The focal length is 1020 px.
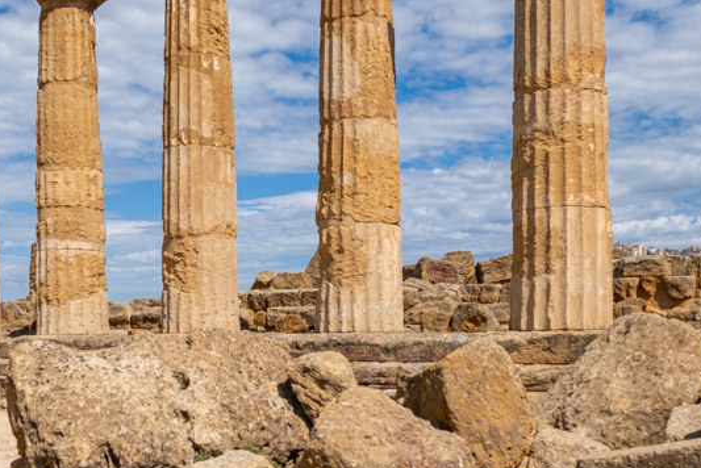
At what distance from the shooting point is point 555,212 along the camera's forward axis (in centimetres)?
1124

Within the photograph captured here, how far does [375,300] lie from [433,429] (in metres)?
6.21

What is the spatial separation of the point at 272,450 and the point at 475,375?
1616 millimetres

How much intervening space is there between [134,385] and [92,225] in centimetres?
1041

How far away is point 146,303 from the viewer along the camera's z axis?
75.0ft

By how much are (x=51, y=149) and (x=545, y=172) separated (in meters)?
9.16

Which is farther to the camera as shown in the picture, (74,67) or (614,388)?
(74,67)

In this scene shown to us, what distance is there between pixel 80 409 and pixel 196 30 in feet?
30.0

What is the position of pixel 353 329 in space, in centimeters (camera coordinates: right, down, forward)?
(3, 117, 1275)

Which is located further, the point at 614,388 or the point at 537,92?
the point at 537,92

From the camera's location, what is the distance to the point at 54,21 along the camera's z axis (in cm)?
1684

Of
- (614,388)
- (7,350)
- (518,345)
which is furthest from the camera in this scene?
(7,350)

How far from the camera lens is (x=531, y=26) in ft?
37.7

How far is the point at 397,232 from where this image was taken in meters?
13.1

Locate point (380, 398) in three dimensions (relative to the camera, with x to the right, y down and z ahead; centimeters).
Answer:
(19, 107, 673)

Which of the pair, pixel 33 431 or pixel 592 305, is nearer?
pixel 33 431

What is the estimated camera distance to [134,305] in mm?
22512

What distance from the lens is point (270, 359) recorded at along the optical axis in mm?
8165

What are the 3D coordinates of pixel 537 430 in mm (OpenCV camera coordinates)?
(1287, 1352, 7218)

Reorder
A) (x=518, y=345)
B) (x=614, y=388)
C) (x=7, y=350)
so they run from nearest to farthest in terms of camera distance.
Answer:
(x=614, y=388)
(x=518, y=345)
(x=7, y=350)

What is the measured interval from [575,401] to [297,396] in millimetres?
2190

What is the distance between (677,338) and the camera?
826cm

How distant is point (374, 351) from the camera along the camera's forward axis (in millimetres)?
11429
